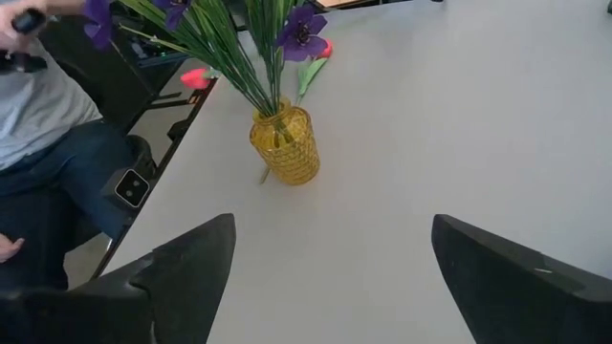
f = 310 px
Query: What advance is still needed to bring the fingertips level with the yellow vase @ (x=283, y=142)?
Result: approximately 23.2 cm
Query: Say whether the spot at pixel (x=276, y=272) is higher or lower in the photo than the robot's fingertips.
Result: lower
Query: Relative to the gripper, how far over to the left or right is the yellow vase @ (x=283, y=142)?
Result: left by 3.7 cm
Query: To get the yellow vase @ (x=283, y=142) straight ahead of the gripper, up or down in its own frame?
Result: down
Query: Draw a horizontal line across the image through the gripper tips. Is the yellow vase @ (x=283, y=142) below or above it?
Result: above
